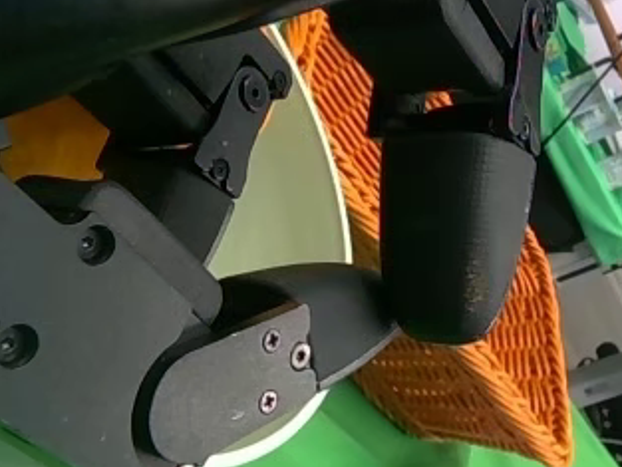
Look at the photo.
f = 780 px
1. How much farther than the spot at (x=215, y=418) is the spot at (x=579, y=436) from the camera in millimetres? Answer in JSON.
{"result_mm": 642}
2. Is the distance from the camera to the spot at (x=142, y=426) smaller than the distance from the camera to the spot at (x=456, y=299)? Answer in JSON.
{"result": true}
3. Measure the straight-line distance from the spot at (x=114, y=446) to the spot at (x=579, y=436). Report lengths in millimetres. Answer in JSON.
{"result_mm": 731}
